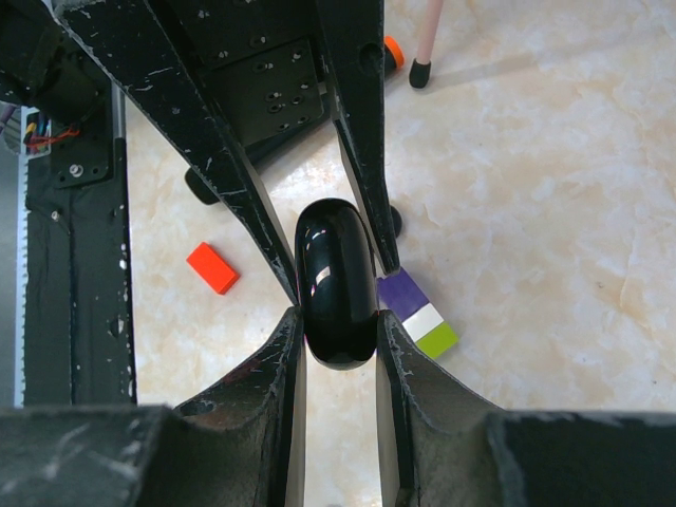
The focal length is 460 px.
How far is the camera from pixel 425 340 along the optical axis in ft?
1.214

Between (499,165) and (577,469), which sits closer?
(577,469)

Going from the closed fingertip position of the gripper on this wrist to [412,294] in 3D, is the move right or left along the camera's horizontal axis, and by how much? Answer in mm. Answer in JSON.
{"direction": "right", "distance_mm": 60}

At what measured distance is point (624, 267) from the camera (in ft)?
1.241

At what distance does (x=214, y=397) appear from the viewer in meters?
0.080

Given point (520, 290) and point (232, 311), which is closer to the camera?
point (520, 290)

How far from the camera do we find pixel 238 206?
15.6cm

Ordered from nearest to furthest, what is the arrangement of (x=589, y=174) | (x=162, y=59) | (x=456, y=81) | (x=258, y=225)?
(x=162, y=59), (x=258, y=225), (x=589, y=174), (x=456, y=81)

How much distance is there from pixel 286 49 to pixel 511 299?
310 millimetres

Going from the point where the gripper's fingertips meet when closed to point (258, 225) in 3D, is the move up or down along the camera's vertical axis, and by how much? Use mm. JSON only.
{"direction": "up", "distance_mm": 31}

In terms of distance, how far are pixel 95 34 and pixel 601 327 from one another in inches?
15.70

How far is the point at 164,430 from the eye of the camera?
3.9 cm

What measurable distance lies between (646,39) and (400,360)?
18.85 inches

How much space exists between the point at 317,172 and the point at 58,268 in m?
0.292

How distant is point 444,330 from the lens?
1.211 ft

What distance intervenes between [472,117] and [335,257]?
0.354 m

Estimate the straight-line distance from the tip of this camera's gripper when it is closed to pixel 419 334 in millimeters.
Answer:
237

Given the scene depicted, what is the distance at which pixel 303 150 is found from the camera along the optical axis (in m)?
0.465

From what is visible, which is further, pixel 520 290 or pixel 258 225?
pixel 520 290

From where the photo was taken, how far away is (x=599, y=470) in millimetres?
31

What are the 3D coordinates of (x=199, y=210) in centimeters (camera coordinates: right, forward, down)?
(-14.2, 47.7, -4.4)

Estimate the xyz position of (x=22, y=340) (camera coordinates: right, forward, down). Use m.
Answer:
(-0.326, 0.482, 0.090)

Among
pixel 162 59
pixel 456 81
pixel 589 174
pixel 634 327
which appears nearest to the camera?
pixel 162 59

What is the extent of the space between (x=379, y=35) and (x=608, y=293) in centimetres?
34.1

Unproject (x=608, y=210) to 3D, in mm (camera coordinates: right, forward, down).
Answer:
(239, 391, -38)

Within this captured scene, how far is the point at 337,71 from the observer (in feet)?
0.456

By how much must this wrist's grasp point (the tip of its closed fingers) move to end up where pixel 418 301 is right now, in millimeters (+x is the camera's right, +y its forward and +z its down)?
(65, 229, 19)
